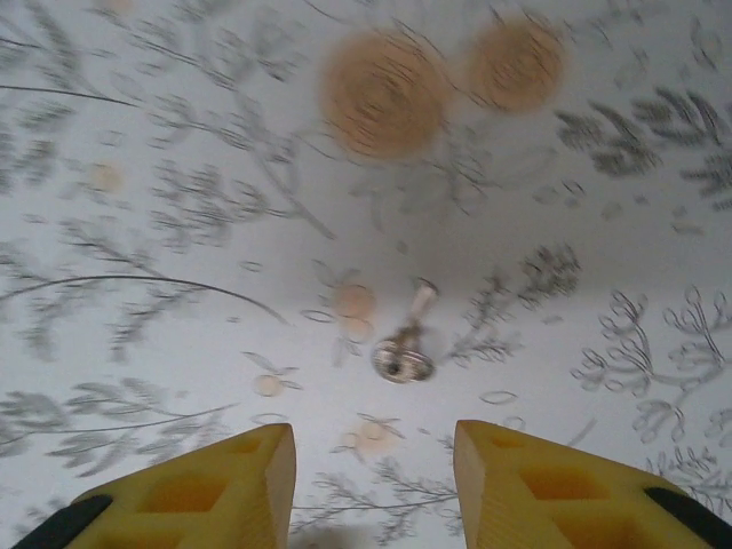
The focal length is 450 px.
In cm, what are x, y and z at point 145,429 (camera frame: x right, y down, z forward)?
(-8.1, 5.6, 16.0)

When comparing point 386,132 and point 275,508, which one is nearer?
point 275,508

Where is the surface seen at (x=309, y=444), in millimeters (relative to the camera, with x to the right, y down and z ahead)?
(-21, 60, 157)

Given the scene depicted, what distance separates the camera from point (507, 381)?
0.490 ft

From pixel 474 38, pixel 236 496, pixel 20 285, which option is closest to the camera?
pixel 236 496

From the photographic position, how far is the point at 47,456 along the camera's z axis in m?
0.16

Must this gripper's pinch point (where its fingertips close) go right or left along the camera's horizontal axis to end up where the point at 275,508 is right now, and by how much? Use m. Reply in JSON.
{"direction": "left", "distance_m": 0.018}

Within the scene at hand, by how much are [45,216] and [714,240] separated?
21.9 centimetres

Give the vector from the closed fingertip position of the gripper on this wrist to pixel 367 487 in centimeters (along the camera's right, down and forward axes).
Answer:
(-0.2, 4.0, 6.5)

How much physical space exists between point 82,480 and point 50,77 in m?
0.14

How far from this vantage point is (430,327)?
148 millimetres

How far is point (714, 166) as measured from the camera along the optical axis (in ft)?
0.44

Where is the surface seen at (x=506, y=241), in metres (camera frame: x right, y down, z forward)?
(0.044, -0.010, 0.143)

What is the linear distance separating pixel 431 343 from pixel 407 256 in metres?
0.03

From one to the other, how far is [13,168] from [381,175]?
0.12 metres

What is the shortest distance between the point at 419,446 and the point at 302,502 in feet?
0.16

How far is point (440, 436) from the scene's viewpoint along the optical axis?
154mm

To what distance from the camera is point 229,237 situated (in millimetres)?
148

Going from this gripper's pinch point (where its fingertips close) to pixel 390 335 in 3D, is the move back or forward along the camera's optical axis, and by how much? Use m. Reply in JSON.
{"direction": "forward", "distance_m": 0.056}

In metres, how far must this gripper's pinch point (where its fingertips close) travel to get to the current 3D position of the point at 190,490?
0.04

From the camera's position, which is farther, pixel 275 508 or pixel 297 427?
pixel 297 427

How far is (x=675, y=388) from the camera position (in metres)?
0.15

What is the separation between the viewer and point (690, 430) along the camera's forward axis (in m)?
0.15

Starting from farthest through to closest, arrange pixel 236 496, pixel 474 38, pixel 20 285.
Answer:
pixel 20 285
pixel 474 38
pixel 236 496

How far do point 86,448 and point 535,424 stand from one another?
0.531ft

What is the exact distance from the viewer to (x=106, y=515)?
61mm

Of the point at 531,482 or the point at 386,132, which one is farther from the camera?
the point at 386,132
